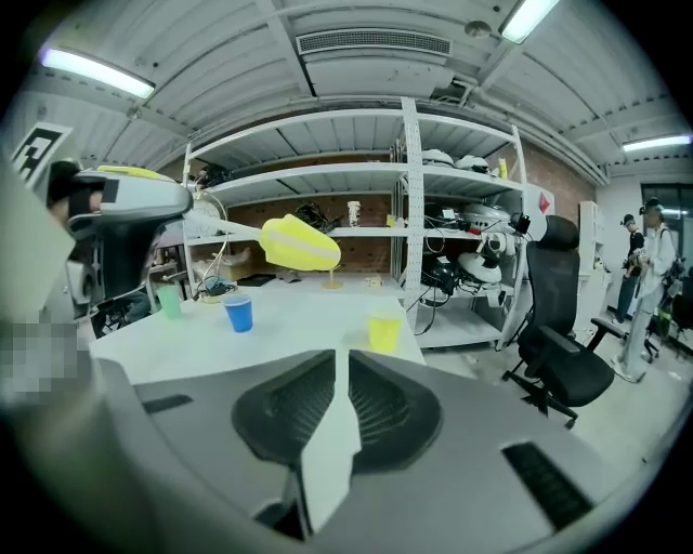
**Which has the larger depth value, the point at column 353, row 144 or the yellow cup located at column 384, row 332?**
Of the point at column 353, row 144 and the yellow cup located at column 384, row 332, the one with the larger depth is the point at column 353, row 144.

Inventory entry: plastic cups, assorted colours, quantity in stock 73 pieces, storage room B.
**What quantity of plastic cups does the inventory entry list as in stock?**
The entry lists 73 pieces in stock.

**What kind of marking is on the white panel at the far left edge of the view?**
A black and white square marker pattern

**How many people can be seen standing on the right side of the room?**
Two people are standing there.

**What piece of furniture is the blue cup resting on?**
The blue cup is on the white table.

